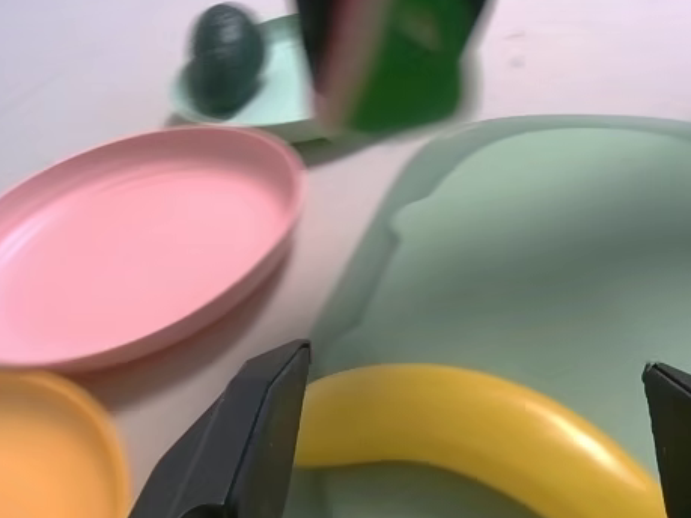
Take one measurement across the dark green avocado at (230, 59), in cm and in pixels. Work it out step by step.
Actual size ≈ 5.2 cm
Edge pixels: (192, 57), (263, 62)
Size in the image = √((263 − 192)² + (62 − 57)²) = 71 px
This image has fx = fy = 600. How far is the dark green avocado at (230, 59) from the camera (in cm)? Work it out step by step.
Distance = focal length × actual size ÷ size in the image = 600 × 5.2 ÷ 71 = 43.9 cm
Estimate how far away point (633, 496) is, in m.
0.19
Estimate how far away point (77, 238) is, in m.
0.37
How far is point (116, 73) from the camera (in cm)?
55.6
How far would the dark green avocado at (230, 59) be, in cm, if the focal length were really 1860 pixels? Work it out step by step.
Distance = focal length × actual size ÷ size in the image = 1860 × 5.2 ÷ 71 = 136.2 cm
